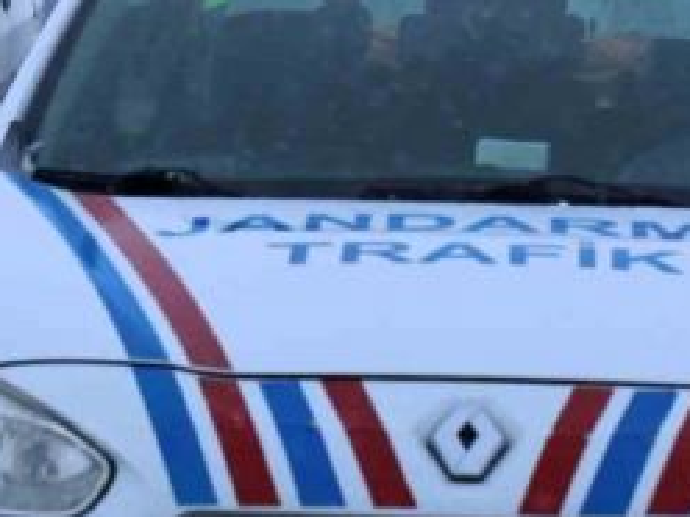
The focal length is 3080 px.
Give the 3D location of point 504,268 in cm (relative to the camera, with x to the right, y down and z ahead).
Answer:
(22, 1, 428)

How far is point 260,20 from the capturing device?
5390 millimetres

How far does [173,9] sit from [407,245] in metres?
1.21

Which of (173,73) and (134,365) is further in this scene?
(173,73)

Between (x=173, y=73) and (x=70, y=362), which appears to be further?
(x=173, y=73)

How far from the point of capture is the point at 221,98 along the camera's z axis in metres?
5.17

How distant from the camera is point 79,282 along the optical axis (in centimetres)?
428

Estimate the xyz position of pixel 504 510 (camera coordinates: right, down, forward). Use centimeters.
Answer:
(20, 31, 384)

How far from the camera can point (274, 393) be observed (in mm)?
3941

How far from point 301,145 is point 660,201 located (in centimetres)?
61

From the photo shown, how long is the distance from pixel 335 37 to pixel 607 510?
166 cm

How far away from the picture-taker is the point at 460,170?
494 centimetres

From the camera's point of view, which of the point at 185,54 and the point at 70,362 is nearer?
the point at 70,362

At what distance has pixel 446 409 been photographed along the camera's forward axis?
12.9 ft

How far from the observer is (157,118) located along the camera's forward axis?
16.9ft

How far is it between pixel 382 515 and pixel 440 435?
0.44 ft

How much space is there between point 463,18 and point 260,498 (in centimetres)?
167

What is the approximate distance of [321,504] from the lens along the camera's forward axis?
3847 mm

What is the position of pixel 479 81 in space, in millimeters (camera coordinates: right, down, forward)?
(226, -296, 5181)

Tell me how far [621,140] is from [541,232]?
0.55 meters

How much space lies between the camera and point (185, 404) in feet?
12.9
